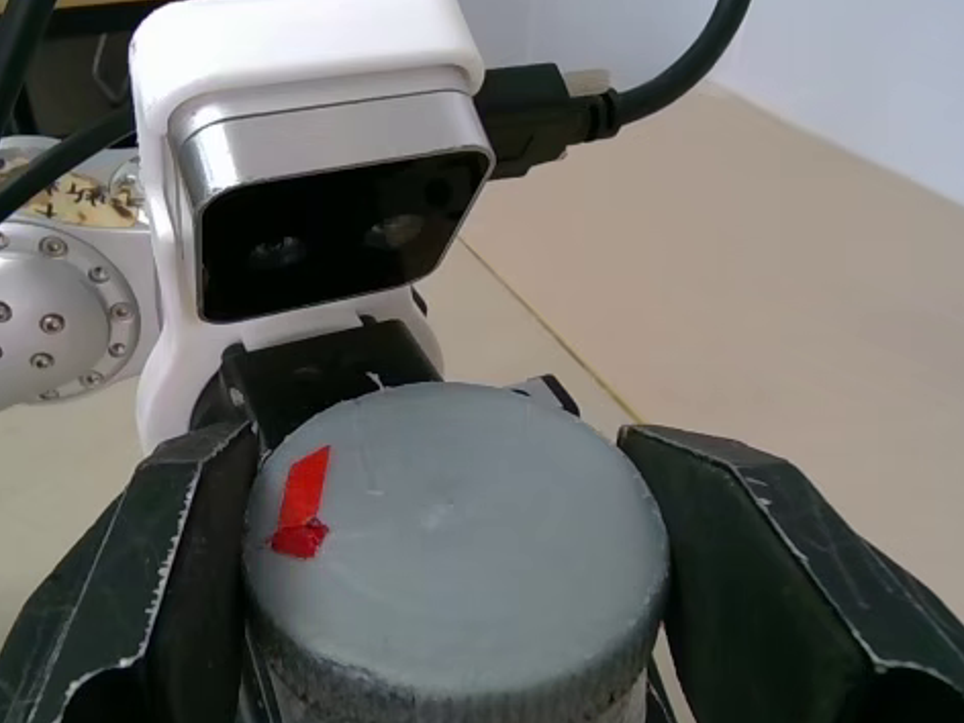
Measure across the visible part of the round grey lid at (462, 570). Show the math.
Physical size ~ 4.4 cm
Edge pixels: (246, 570), (666, 570)
Apparent size = 666 - 246 = 420 px
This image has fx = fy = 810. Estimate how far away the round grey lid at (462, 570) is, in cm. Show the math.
Depth = focal length * physical size / apparent size = 810 * 4.4 / 420 = 8.5 cm
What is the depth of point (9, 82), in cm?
11.8
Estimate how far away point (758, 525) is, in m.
0.071
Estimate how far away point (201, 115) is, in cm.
10.7
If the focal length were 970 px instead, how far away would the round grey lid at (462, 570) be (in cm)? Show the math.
Depth = focal length * physical size / apparent size = 970 * 4.4 / 420 = 10.2 cm
